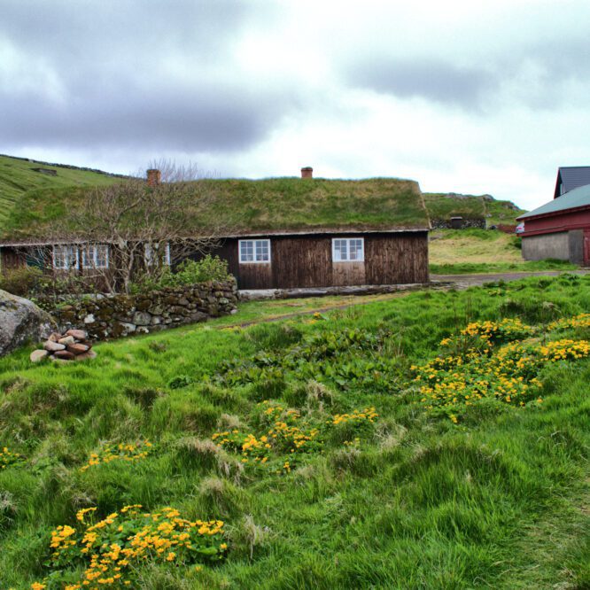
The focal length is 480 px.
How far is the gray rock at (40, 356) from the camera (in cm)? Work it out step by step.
Edges: (29, 356), (48, 355)
True span ≈ 37.2 cm
Span in pixels = √((48 − 29)² + (356 − 355)²) = 19 px
Distance from the camera = focal length × true span ÷ span in pixels = 480 × 37.2 ÷ 19 = 939.8 cm
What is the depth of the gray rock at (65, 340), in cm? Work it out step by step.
Edges: (58, 343), (73, 337)
True span ≈ 33.5 cm
Span in pixels = √((73 − 58)² + (343 − 337)²) = 16 px
Distance from the camera = focal length × true span ÷ span in pixels = 480 × 33.5 ÷ 16 = 1005.0 cm
